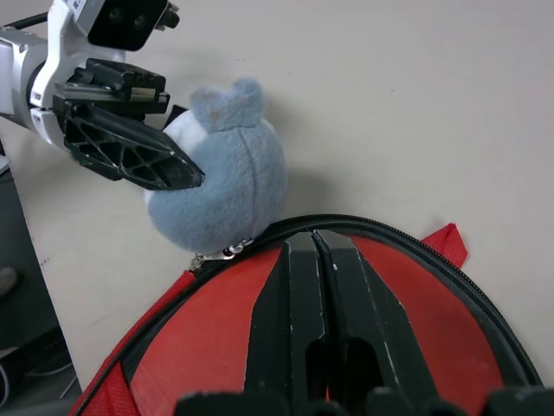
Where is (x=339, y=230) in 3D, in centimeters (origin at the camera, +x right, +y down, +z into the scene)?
(3.7, 1.2, 19.0)

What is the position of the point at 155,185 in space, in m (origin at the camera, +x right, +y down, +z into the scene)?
(-0.056, -0.011, 0.164)

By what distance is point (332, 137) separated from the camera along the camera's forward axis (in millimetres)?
254

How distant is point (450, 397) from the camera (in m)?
0.122

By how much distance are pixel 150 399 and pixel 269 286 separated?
10.9 cm

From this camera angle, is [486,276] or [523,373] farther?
[486,276]

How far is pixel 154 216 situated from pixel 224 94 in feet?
0.220

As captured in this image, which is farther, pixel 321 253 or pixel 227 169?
pixel 227 169

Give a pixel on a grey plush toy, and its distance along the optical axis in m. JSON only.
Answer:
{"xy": [221, 178], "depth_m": 0.157}

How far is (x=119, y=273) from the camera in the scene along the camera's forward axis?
20.8cm

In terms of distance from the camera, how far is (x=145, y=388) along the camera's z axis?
0.483 ft

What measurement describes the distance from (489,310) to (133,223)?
0.689 ft

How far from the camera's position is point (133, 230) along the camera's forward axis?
225 mm

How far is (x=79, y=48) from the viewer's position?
0.189 metres

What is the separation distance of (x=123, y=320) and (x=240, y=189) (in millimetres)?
104

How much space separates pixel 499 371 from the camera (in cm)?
13.3

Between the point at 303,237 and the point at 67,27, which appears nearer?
the point at 303,237

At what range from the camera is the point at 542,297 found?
0.171 meters
